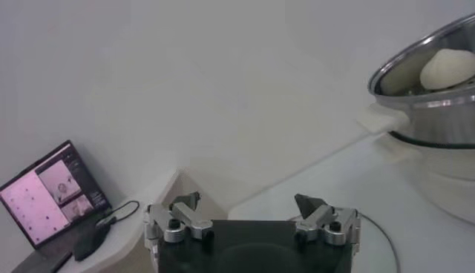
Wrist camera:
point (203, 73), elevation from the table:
394 mm
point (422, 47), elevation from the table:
217 mm
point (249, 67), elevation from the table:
338 mm
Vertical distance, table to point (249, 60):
355 mm
